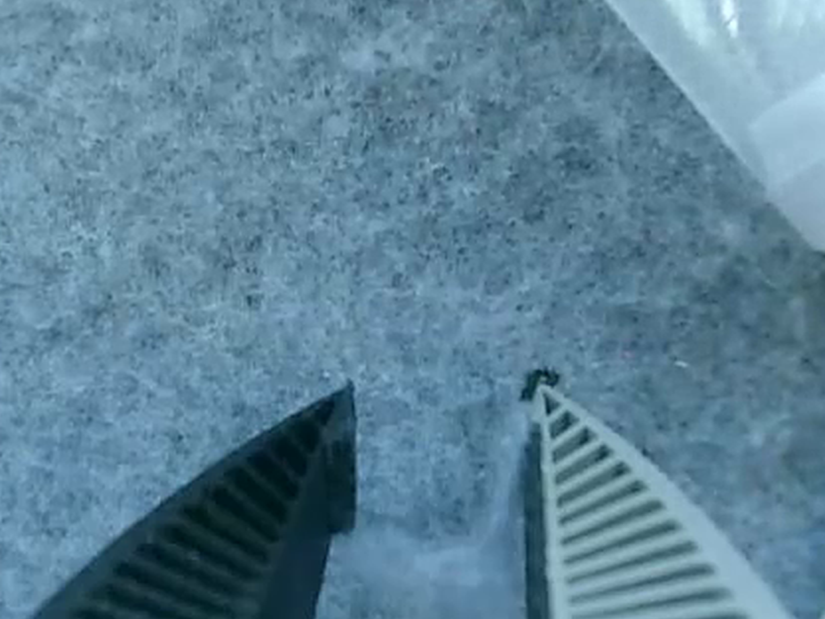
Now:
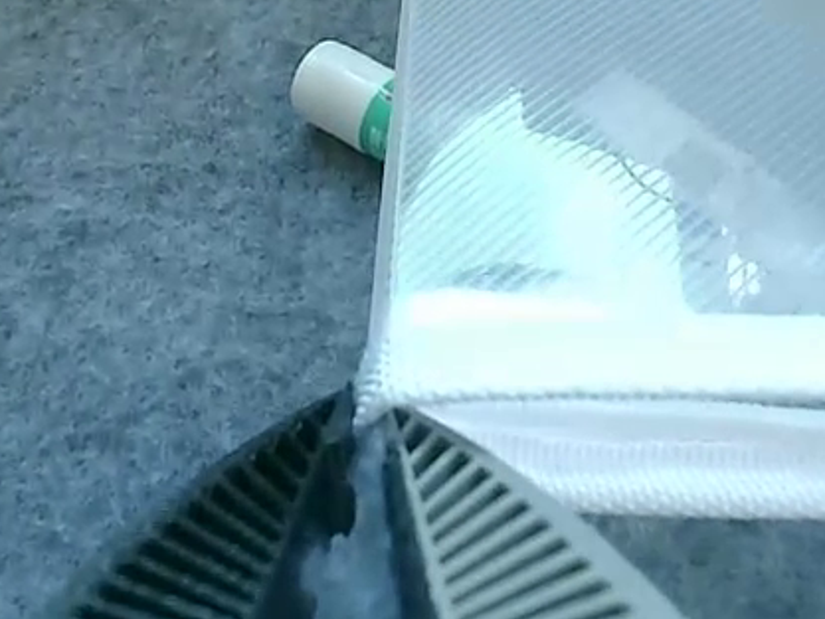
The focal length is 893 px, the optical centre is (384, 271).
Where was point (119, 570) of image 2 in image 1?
on the gripper
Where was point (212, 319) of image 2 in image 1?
out of view
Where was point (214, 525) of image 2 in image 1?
on the gripper
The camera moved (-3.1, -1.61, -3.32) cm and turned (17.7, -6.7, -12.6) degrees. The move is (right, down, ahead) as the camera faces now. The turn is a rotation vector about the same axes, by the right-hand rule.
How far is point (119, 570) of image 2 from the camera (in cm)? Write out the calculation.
Match in image 1: it moves with the camera, so can't triangulate
Depth ≈ 9.1 cm
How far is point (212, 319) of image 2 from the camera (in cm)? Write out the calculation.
Match in image 1: out of view, so can't triangulate
Depth ≈ 20.9 cm
